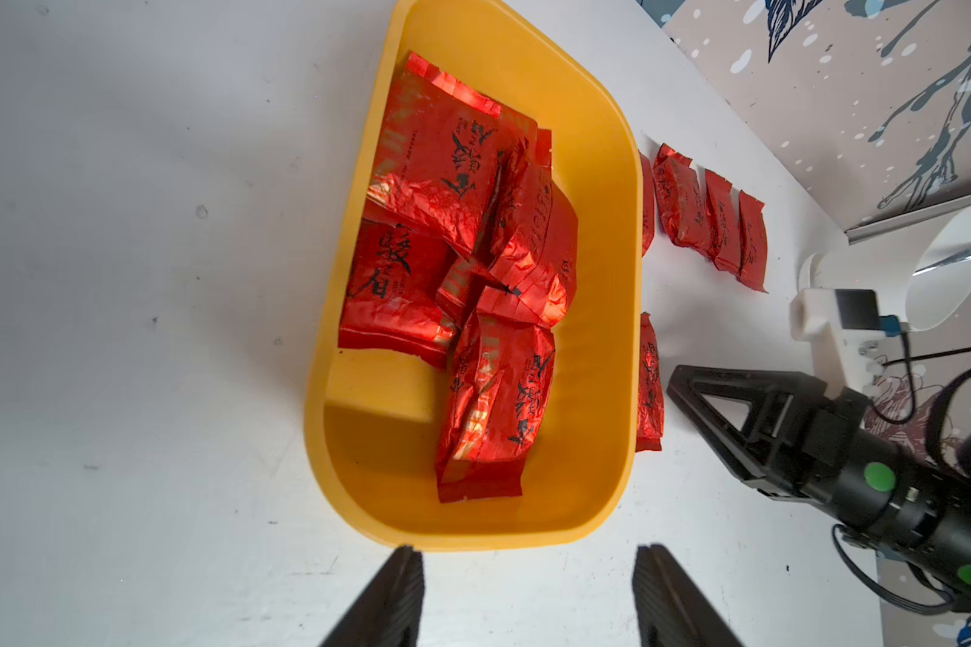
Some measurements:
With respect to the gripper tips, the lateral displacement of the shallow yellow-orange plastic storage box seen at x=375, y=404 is 79 mm to the left.
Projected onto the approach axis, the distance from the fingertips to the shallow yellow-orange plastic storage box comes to 107 mm.
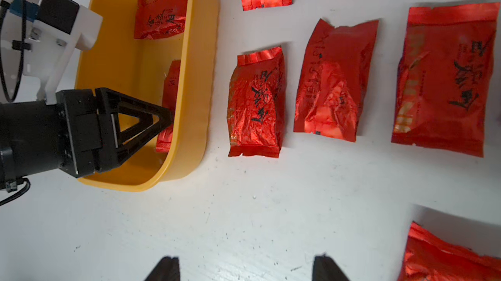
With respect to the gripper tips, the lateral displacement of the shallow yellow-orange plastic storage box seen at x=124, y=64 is 156 mm to the left.
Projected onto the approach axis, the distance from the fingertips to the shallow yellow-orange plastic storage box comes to 270 mm.
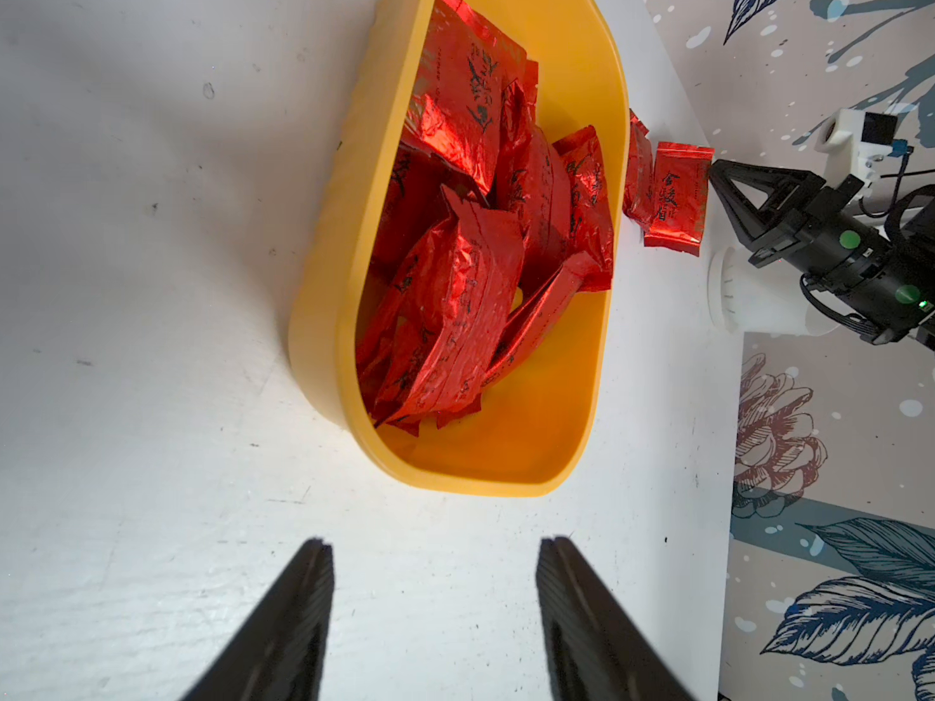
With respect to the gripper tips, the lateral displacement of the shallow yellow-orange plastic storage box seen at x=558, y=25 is 66 mm to the right.
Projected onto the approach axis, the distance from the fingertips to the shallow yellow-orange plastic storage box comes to 214 mm.
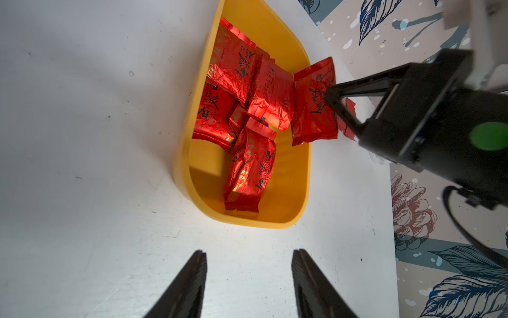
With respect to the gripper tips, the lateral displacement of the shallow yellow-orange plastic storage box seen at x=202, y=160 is 57 mm to the left.
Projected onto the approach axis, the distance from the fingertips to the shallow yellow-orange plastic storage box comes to 121 mm.
